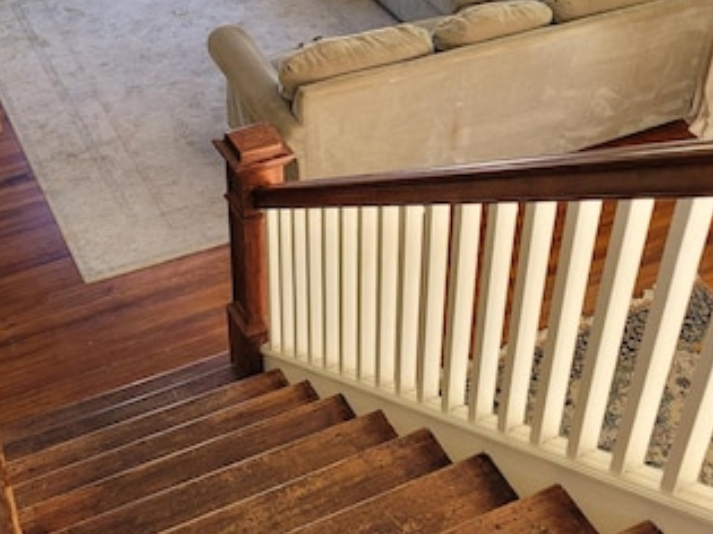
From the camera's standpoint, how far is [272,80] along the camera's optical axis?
4356mm

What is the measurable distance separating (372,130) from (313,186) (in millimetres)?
1819

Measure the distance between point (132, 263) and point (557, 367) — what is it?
284 cm

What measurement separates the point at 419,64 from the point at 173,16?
2.35 m

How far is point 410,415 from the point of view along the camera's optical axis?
2.57 metres

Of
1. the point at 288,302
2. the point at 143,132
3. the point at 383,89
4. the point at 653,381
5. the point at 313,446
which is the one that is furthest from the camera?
the point at 143,132

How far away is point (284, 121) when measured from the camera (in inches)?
165

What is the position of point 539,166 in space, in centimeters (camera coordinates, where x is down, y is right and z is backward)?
(-17, 30, -176)

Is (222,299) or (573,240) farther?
(222,299)

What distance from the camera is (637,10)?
185 inches

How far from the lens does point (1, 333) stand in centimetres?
415

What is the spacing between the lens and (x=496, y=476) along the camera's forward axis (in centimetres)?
222

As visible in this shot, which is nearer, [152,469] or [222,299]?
[152,469]

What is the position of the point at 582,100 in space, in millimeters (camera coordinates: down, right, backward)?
(-755, 1022, -4862)

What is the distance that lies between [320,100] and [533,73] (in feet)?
3.35

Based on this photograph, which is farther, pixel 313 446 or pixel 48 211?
pixel 48 211

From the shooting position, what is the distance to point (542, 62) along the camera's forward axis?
180 inches

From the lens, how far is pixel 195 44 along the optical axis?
5855 mm

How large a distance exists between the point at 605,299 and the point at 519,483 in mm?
544

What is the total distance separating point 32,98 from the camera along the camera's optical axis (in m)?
5.46

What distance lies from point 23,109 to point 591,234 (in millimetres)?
4219

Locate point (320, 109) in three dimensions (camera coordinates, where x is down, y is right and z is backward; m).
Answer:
(-0.61, -0.14, -4.13)

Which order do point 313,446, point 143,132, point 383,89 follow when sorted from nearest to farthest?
point 313,446 → point 383,89 → point 143,132
